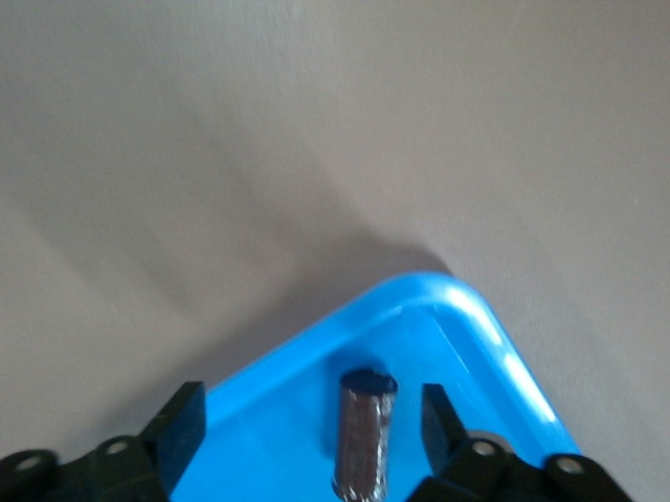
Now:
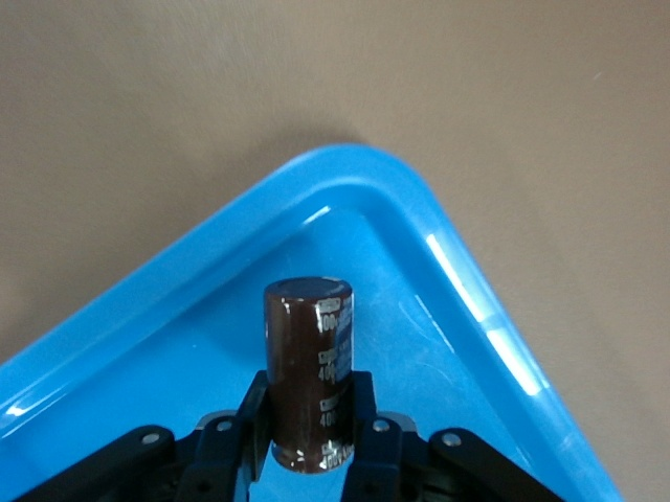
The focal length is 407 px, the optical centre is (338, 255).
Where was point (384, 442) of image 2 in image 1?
on the gripper
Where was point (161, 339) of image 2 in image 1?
[260, 407]
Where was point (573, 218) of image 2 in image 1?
[612, 317]
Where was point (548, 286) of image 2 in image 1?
[588, 373]
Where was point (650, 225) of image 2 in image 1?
out of view
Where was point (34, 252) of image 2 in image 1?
[163, 335]
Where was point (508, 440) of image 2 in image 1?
out of view
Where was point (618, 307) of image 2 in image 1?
[653, 393]
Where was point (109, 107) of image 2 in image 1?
[227, 224]
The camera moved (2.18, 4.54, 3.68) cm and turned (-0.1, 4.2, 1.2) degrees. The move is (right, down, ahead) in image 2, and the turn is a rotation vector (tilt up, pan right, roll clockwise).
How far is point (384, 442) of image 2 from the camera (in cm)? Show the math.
Match in image 1: it moves with the camera, so can't triangulate
Estimated depth ~ 11.0 cm
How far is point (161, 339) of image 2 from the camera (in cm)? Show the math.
Match in image 1: (260, 407)
Lens distortion: small
Corrected for the turn = (260, 407) rotated by (0.1, -4.2, -1.2) degrees = (232, 411)
Shift in y = 411 - 339 = 72 px
Pixels from centre = 411 - 255 = 156 px
Depth = (focal length * move down - pixels from centre * move ahead) / shift = (407 * 4.54 - 156 * 3.68) / 72 = (1847.78 - 574.08) / 72 = 1273.7 / 72 = 17.7 cm
